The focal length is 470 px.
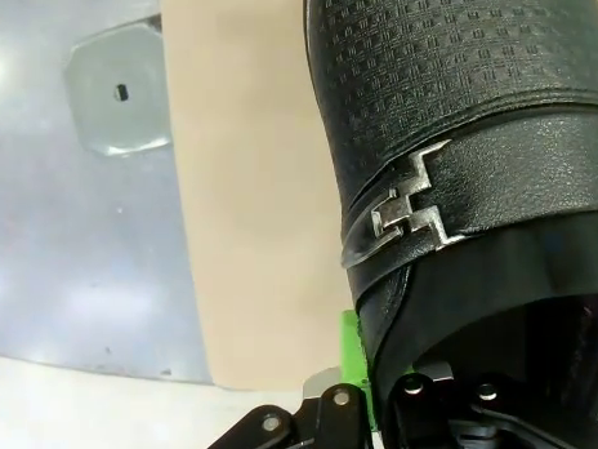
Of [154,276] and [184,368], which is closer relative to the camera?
[154,276]

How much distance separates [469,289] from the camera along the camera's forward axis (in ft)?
0.319

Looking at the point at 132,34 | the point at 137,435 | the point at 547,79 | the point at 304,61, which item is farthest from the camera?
the point at 137,435

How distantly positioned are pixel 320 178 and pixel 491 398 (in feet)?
1.024

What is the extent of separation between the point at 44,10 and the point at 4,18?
0.171 m

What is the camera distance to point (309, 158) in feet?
1.292

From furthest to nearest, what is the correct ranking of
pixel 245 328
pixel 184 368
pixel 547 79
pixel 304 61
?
pixel 184 368 > pixel 245 328 > pixel 304 61 > pixel 547 79

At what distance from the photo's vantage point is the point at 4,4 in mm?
1178

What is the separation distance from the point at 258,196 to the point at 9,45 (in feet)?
4.393

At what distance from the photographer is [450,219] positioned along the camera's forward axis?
9.9cm

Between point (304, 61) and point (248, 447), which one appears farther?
point (304, 61)

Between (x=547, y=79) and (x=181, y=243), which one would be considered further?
(x=181, y=243)

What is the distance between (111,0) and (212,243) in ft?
3.566

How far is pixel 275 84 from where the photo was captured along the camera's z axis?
371mm

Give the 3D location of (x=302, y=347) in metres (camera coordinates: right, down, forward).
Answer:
(0.003, 0.127, 0.474)

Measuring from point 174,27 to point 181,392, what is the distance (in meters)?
1.658

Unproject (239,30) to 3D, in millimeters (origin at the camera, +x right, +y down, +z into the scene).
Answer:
(-48, -157, 355)

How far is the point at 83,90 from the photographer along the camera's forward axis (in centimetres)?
86.4

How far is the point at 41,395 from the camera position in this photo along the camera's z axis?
6.134 feet

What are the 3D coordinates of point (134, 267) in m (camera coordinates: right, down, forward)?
(-0.558, 0.147, 1.520)

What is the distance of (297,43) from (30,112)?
4.339ft

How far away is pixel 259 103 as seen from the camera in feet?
1.243

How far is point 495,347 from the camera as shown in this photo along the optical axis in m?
0.133
